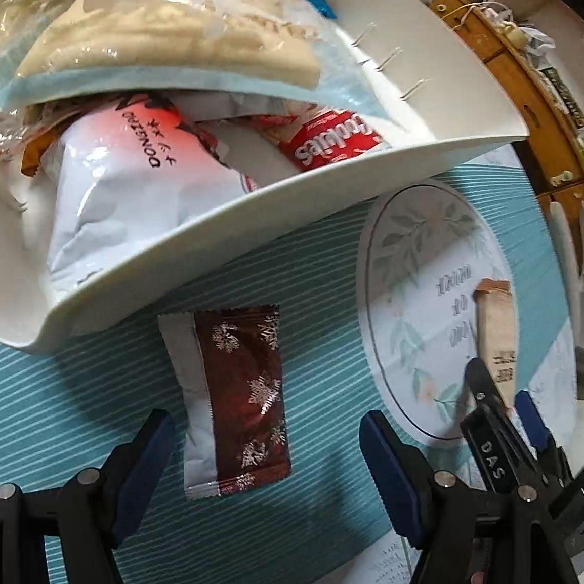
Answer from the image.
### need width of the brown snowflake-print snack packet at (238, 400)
roughly 41 mm

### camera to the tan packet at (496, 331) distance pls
roughly 183 mm

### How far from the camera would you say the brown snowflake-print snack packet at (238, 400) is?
roughly 124 mm

